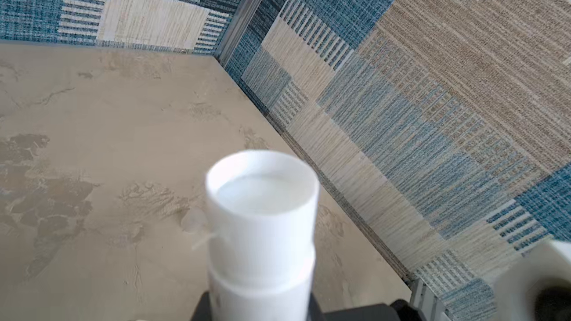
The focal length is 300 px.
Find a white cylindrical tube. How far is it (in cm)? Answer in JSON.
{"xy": [268, 261], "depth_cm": 5.8}
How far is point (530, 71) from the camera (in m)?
0.49
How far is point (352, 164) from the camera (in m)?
0.70
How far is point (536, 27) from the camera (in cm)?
47.9
